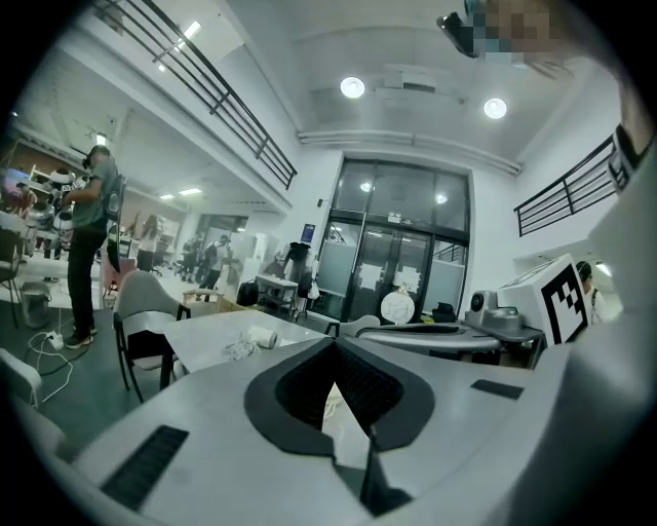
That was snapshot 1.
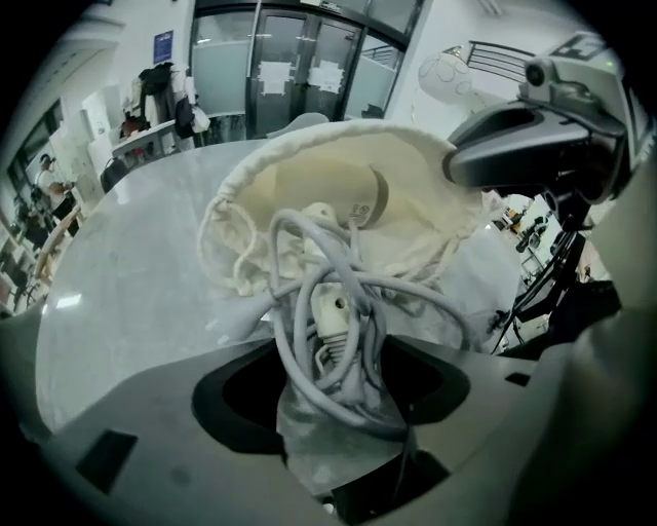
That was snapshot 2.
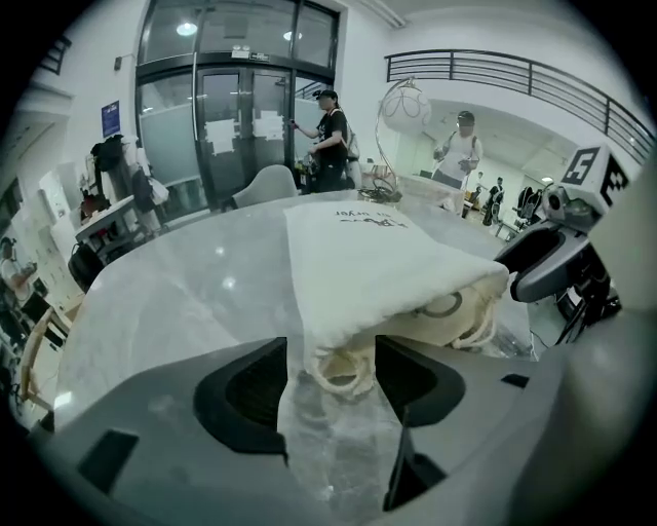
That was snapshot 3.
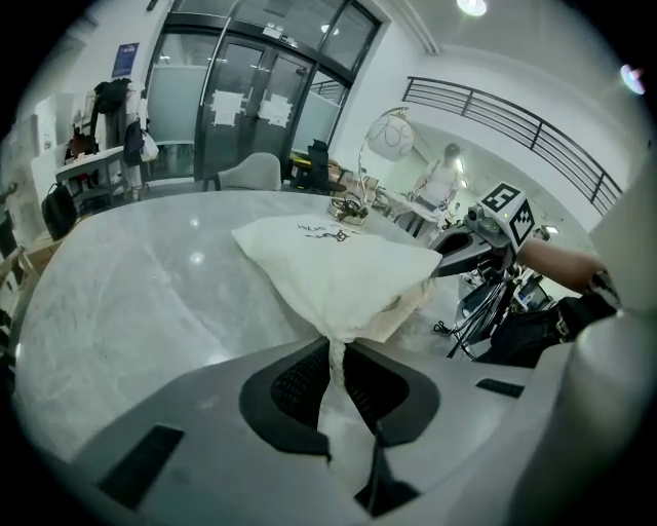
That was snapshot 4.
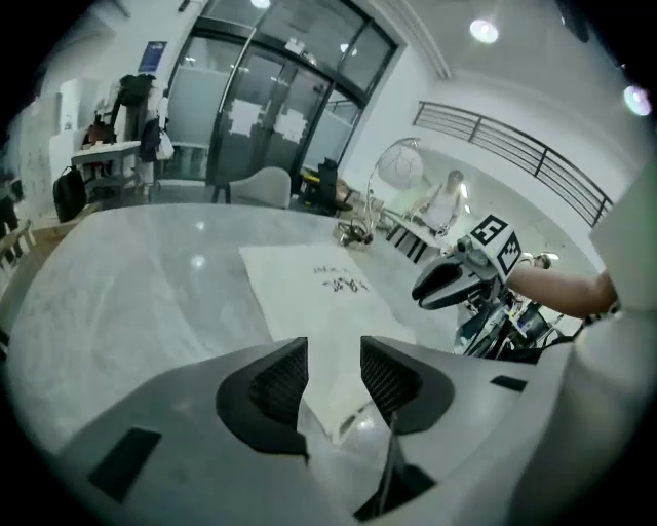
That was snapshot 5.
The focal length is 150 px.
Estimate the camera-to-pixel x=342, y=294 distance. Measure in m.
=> Approx. 0.29 m.
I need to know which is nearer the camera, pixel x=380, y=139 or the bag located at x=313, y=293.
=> The bag located at x=313, y=293.
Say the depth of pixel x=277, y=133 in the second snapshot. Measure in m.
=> Approx. 0.87 m.
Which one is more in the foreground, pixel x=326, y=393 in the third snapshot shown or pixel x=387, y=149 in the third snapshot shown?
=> Pixel x=326, y=393 in the third snapshot shown.
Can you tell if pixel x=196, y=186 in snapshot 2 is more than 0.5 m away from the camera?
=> No.
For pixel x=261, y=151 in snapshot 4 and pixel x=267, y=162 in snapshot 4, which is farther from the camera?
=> Pixel x=261, y=151 in snapshot 4.
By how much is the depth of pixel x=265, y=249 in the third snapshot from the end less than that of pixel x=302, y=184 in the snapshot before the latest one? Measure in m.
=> 2.69 m.
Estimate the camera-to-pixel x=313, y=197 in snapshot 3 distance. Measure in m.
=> Approx. 0.51 m.
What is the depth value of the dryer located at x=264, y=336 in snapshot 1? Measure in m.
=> Approx. 0.57 m.
